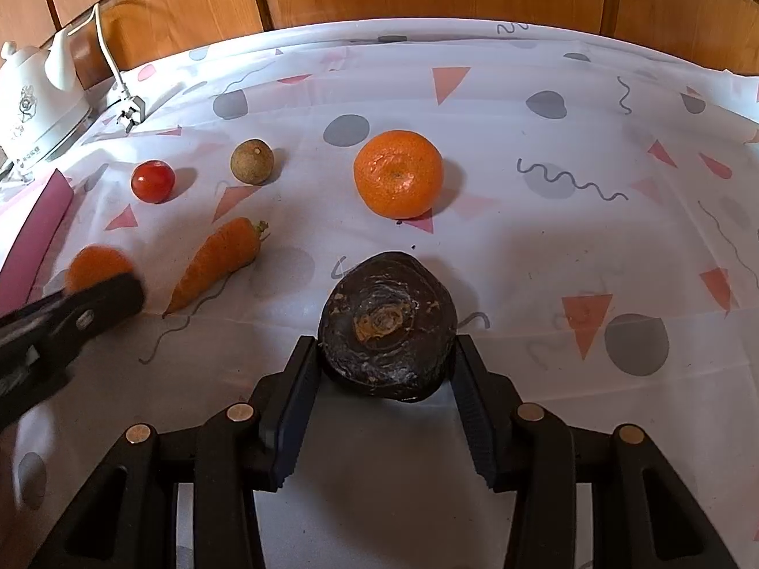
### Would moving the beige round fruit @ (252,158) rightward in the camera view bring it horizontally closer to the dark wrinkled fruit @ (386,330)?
Yes

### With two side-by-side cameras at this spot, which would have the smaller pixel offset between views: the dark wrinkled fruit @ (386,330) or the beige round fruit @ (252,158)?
The beige round fruit

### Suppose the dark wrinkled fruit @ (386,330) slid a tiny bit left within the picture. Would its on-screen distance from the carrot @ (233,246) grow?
No

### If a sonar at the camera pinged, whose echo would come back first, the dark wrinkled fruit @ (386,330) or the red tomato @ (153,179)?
The dark wrinkled fruit

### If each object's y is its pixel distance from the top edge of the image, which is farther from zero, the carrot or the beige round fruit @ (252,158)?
The carrot

